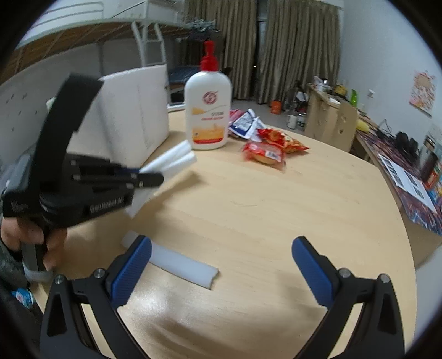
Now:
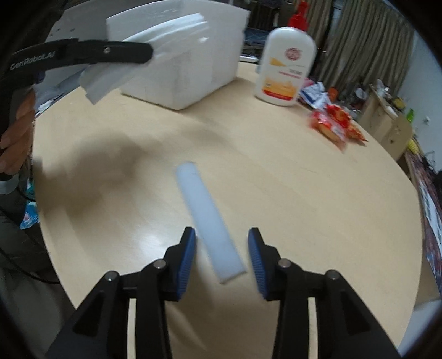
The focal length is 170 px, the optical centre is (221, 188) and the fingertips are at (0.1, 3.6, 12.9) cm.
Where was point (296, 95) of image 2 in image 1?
[225, 134]
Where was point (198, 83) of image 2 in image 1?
[133, 156]
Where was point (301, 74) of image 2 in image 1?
[223, 113]
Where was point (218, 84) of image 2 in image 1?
[153, 147]
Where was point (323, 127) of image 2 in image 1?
[257, 156]
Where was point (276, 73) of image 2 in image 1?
[200, 121]
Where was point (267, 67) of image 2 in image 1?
[191, 118]
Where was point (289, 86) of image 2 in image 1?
[215, 128]
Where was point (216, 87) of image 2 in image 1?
[152, 151]
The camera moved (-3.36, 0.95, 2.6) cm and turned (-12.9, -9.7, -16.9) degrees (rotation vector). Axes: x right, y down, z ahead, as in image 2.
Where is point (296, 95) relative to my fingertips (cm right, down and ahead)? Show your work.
Same point in image 1: (225, 134)
Lens distortion: too large to triangulate
Depth by eye ≈ 22.6 cm
Right of the camera ≈ 12.1 cm
Down from the camera ≈ -14.9 cm
Offset = (right, down, depth) - fingertips = (12.1, -14.9, 22.6) - (0.1, 3.6, 12.9) = (12.0, -18.5, 9.7) cm
Between the fingers? no
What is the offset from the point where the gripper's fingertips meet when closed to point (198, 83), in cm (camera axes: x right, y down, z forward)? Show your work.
Same point in image 1: (133, 156)
Lens distortion: too large to triangulate
Depth by eye ≈ 18.6 cm
Right of the camera ≈ -3.0 cm
Down from the camera ≈ -13.3 cm
Offset = (right, down, depth) - fingertips = (-3.0, -13.3, 18.6) - (0.1, 3.6, 12.9) = (-3.1, -16.9, 5.7) cm
Between the fingers? no
